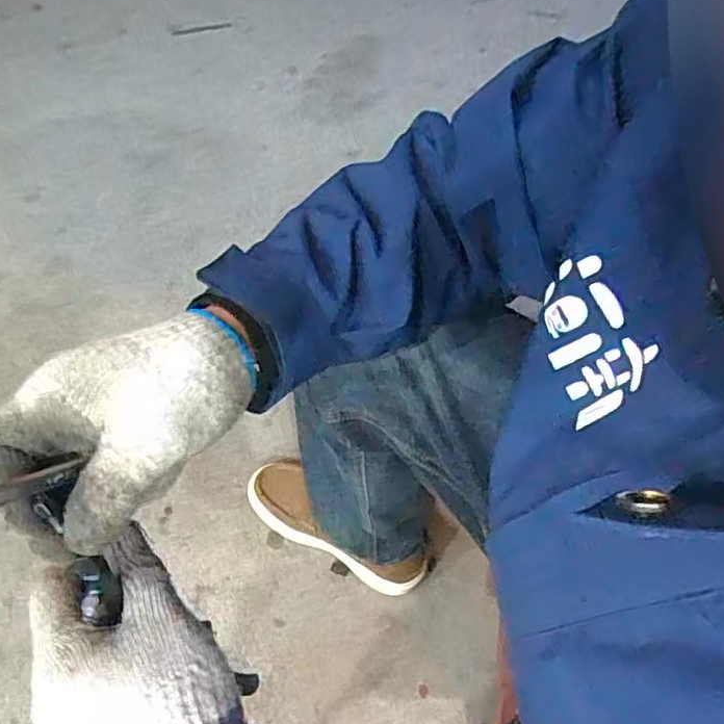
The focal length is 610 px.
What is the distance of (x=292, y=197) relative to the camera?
4.239 feet

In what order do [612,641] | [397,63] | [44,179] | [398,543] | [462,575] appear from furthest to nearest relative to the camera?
[397,63] → [44,179] → [462,575] → [398,543] → [612,641]

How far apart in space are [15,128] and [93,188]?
25.1 cm

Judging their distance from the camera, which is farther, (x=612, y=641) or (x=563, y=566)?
(x=563, y=566)

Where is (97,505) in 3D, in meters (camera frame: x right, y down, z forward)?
(-0.118, 0.064, 0.250)

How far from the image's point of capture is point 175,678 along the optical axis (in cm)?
24.9

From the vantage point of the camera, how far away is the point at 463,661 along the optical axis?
78.6 centimetres

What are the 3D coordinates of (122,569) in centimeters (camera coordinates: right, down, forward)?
(-12.3, 10.6, 28.4)

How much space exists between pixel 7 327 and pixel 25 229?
0.247m

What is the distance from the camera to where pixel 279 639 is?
0.775 m

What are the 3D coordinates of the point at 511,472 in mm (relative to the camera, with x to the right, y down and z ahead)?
(71, 56, 304)

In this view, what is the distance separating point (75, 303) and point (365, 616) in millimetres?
766

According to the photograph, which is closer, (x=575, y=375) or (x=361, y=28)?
(x=575, y=375)

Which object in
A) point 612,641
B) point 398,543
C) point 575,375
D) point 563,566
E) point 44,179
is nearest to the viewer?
point 612,641

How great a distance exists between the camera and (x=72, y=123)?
4.517 ft

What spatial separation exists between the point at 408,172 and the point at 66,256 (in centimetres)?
98.7

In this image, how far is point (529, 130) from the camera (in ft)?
1.189

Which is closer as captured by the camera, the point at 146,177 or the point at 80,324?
the point at 80,324

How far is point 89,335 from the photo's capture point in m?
1.064

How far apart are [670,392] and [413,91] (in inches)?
55.06

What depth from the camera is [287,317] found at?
12.77 inches

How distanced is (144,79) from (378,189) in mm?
1322

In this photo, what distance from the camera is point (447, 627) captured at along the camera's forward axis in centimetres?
80.9
